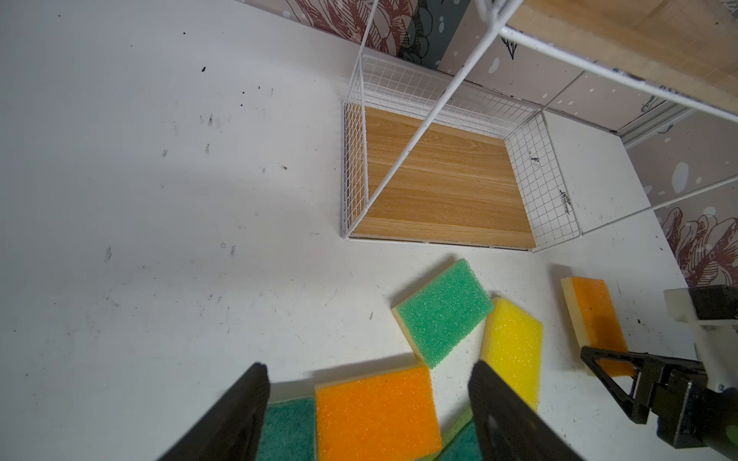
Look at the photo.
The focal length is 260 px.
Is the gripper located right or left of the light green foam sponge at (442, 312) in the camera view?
Left

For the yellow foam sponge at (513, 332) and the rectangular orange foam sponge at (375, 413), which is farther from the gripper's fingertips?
The yellow foam sponge

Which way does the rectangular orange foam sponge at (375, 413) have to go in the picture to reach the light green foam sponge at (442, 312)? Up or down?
Up

